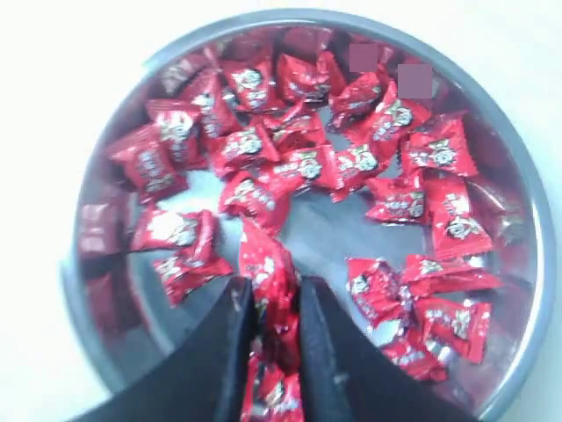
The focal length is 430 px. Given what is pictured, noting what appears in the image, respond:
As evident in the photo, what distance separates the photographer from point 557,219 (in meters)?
0.248

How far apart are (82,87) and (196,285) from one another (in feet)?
0.446

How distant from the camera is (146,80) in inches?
8.67

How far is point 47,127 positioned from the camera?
10.07 inches

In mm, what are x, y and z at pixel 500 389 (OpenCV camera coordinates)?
(100, 89, 198)

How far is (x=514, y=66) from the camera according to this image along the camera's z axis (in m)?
0.262

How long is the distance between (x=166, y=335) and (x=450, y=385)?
0.481ft

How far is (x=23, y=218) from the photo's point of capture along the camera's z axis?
25.0 centimetres

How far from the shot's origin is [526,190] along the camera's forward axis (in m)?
0.209

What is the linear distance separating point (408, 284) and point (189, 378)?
0.568 ft

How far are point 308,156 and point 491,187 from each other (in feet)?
0.323

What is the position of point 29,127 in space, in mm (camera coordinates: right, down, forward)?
(-147, -39, 256)

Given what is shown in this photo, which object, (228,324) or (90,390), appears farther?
(90,390)

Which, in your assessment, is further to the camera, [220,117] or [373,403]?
[220,117]

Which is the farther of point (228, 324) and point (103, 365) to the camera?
point (103, 365)

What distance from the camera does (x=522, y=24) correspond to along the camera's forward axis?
0.266 metres

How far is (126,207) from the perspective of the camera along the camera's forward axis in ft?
0.774
